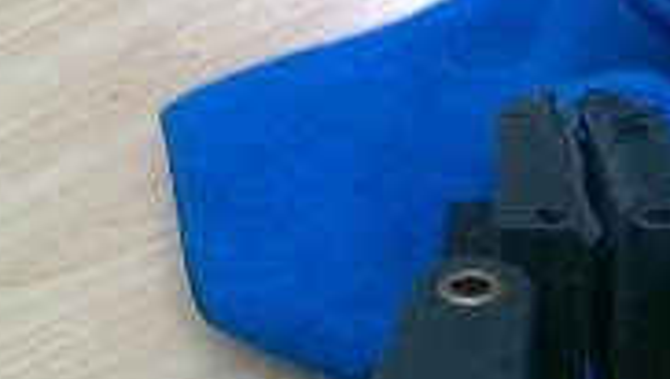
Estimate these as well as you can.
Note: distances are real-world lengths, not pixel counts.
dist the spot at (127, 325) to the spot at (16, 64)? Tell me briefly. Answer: I'd say 0.130 m.
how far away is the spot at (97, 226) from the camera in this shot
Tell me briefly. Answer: It's roughly 0.252 m from the lens.
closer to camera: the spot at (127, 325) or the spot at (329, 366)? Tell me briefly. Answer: The spot at (329, 366) is nearer the lens.
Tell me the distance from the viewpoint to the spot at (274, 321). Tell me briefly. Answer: That's 0.203 m.
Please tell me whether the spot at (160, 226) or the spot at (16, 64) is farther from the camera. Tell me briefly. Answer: I think the spot at (16, 64).
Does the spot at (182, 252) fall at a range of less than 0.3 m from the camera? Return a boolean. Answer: True
